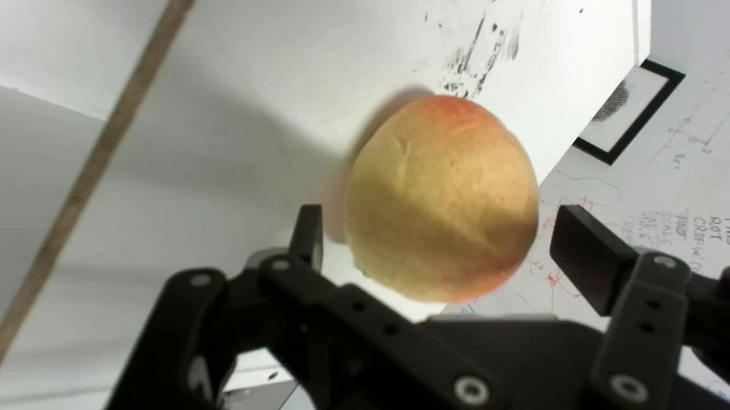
how far apart the toy @ (442, 193) and the spot at (591, 366)
A. 3.9 in
B. 1.9 in
A.
How far is it from the spot at (277, 265) over to the spot at (413, 327)?
A. 1.8 in
B. 0.8 in
A.
Tell me the distance from the viewpoint to the toy @ (442, 193).
A. 14.8 in
B. 9.8 in
C. 6.5 in
C.
Would you say the spot at (443, 335) sits under 5.9 in away from the camera?
A. No
B. Yes
B.
From where this photo was taken, how far away is the spot at (612, 272)?
A. 7.2 in
B. 4.9 in
B.
Could you estimate how far the spot at (376, 314) is from the camera?
A. 2.1 in
B. 3.4 in
B.
